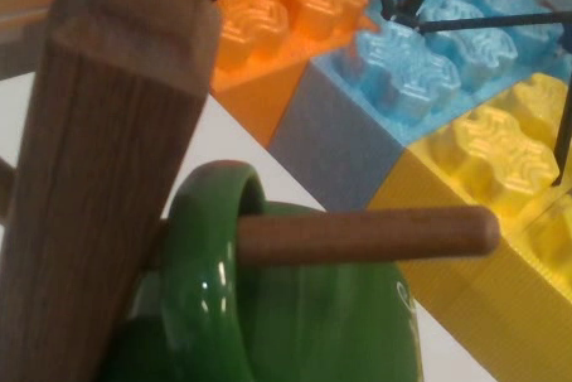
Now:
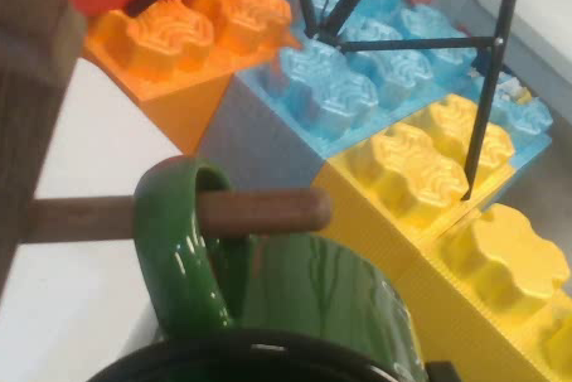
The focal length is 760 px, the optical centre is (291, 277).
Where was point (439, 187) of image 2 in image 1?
[527, 172]
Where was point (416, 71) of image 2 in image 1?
[499, 50]
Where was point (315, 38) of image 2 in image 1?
[392, 20]
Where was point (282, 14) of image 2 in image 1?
out of view
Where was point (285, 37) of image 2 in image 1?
[361, 20]
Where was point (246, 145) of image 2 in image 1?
[321, 134]
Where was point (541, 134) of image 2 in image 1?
out of view
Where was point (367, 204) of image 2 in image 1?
[450, 193]
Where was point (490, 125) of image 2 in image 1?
out of view
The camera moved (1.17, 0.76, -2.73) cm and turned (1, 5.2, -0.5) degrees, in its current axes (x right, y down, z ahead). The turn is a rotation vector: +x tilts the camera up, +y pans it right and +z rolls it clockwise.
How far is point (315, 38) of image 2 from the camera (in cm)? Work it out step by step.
In image 1: (392, 20)
Lens distortion: small
Corrected for the turn = (392, 20) rotated by (-1, -5.2, 0.5) degrees = (324, 37)
Shift in x = 324 - 315 = 9 px, too small to triangulate
Depth by eye ≈ 103.2 cm
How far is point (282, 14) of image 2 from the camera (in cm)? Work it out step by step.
In image 1: out of view, so can't triangulate
Depth by eye ≈ 102.8 cm
